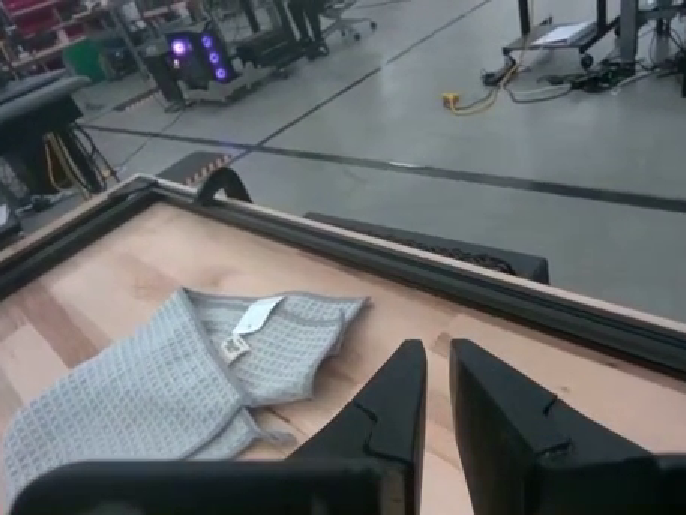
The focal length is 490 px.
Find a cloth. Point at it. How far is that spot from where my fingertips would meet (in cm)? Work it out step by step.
Where the fingertips would meet: at (435, 356), depth: about 10.9 cm
Cloth: at (152, 403), depth: about 36.4 cm
Forward = object depth - fingertip depth = 36.4 - 10.9 = 25.5 cm
Right of the fingertips: about -18.8 cm
Down from the fingertips: about 7.9 cm
Total distance = sqrt(forward^2 + right^2 + down^2) = sqrt(25.5^2 + (-18.8)^2 + 7.9^2) = 32.7 cm
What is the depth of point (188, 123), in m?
4.384
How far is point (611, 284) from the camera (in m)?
1.514
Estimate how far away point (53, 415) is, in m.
0.374
